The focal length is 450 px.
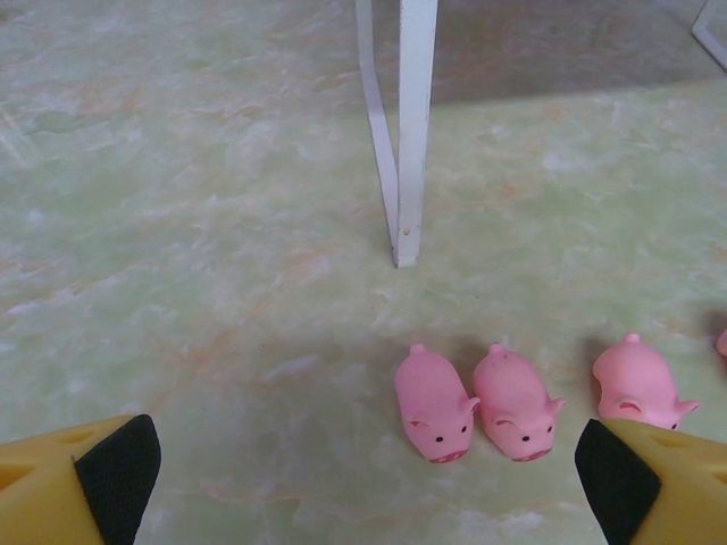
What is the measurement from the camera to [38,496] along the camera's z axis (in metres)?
0.06

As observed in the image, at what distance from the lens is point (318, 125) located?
0.33 metres

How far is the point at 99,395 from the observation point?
220mm

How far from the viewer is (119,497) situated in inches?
3.20

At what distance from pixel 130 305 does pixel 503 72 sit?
321mm

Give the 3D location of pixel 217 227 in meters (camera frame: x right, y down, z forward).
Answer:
(-0.091, -0.028, 0.277)

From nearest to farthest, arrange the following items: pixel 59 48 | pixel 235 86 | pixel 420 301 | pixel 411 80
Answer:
1. pixel 411 80
2. pixel 420 301
3. pixel 235 86
4. pixel 59 48

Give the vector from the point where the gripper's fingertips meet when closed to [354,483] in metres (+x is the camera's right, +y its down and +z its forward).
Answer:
(-0.005, 0.063, 0.100)

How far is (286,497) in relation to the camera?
0.633ft

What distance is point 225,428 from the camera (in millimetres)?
210

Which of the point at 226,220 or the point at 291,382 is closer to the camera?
the point at 291,382

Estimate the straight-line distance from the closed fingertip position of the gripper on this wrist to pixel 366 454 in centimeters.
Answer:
11.9

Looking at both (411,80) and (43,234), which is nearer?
(411,80)

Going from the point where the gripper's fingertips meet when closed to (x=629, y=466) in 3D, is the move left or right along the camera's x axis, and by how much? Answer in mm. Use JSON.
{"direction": "right", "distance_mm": 45}

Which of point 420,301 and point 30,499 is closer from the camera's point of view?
point 30,499

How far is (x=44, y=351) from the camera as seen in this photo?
9.23 inches

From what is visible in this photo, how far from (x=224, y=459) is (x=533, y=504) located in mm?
137

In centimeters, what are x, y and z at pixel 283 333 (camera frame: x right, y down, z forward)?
(-4.2, 3.2, 23.6)

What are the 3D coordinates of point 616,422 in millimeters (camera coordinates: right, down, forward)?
(49, 29, 85)

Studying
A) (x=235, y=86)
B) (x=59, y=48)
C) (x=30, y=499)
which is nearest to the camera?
(x=30, y=499)

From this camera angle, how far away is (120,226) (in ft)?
0.92

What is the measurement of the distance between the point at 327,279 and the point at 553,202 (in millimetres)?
150

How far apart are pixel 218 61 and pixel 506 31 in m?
0.25

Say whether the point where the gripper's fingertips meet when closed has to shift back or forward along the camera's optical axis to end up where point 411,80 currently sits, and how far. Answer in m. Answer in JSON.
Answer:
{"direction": "forward", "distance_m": 0.063}

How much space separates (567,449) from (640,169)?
7.74 inches

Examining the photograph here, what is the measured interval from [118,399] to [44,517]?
0.577 ft

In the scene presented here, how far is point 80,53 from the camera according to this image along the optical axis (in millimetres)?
390
